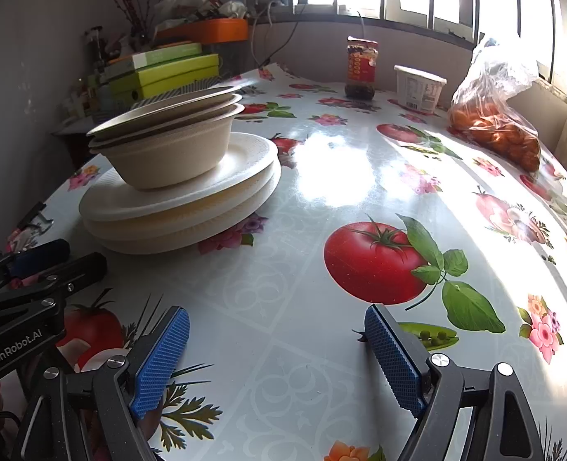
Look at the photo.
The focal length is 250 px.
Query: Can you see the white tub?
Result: Yes.
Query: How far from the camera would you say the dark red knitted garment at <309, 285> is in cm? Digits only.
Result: Not visible.
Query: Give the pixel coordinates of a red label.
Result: <361, 69>
